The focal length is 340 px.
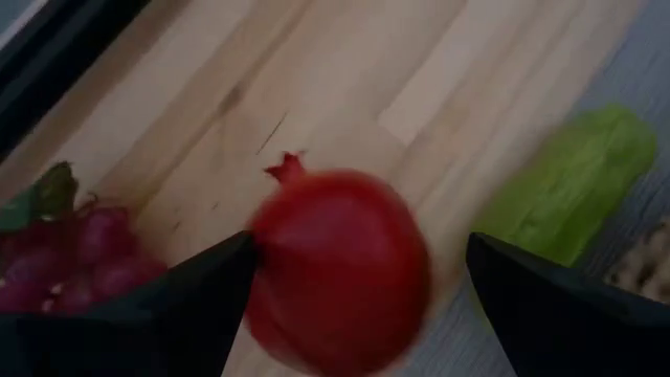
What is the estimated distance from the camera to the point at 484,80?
191 mm

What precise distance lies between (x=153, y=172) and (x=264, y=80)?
7.4 centimetres

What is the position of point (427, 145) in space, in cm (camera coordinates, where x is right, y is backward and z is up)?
(5.0, -18.7, 2.6)

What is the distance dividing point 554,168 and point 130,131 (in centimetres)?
20.7

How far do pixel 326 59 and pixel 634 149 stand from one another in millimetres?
159

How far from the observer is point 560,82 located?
0.196m

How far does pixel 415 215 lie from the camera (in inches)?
7.26

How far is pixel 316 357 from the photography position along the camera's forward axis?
4.23 inches

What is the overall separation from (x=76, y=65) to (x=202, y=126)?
0.211 feet

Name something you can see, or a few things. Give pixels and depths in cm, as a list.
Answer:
- green cucumber (572,189): 15.3 cm
- red pomegranate (340,266): 10.4 cm

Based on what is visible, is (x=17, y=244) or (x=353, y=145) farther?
(x=353, y=145)

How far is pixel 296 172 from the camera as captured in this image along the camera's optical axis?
17.8 cm

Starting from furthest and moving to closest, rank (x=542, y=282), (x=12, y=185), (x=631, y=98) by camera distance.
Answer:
(x=631, y=98), (x=12, y=185), (x=542, y=282)

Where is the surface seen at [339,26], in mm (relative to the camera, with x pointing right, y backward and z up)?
(1, -183, 89)

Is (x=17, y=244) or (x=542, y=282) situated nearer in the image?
(x=542, y=282)

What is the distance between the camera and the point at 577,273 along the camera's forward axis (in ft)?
0.248

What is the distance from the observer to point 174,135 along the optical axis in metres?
0.172

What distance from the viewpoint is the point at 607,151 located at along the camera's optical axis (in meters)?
0.159
